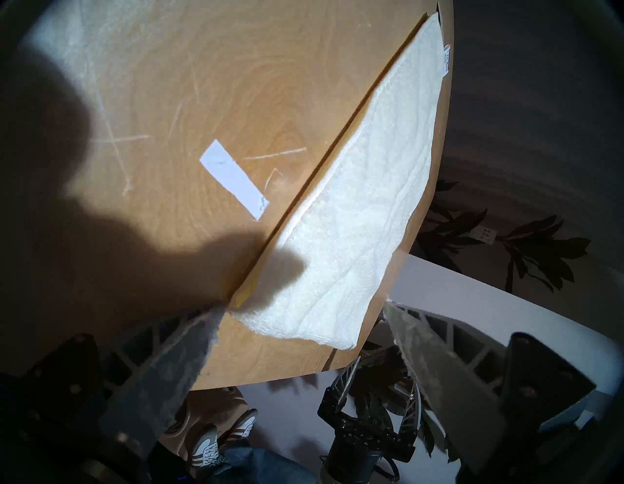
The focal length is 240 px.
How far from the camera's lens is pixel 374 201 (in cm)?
21.3

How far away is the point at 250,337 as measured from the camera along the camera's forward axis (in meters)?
0.153

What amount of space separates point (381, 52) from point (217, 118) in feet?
0.494

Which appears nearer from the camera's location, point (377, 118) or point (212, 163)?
point (212, 163)

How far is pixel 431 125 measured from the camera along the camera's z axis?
327 mm

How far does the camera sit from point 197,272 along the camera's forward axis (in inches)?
3.90

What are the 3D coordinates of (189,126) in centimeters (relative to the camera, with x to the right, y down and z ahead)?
(-4.0, -3.8, 7.4)

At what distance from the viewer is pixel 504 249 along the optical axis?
111.7 cm

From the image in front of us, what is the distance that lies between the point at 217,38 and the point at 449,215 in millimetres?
1402

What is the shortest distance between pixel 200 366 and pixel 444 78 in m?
0.503

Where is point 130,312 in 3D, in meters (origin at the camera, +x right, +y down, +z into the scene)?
(-0.065, 0.027, 0.079)

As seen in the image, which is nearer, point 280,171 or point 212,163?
point 212,163

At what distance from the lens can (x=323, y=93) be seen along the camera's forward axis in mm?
124

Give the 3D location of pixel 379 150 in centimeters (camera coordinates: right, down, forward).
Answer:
(5.9, -7.4, 19.0)

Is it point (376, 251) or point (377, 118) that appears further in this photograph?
point (376, 251)

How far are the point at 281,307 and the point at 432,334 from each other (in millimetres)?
89

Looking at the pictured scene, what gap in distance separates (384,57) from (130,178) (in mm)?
194

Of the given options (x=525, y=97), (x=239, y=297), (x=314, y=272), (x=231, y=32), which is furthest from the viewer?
(x=525, y=97)

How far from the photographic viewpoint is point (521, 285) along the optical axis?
1087mm

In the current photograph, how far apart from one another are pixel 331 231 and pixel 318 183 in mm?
39

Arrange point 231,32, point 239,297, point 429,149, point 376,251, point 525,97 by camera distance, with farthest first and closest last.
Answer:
point 525,97
point 429,149
point 376,251
point 239,297
point 231,32

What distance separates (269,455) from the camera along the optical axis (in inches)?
28.85

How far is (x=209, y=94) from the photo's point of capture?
2.97 inches
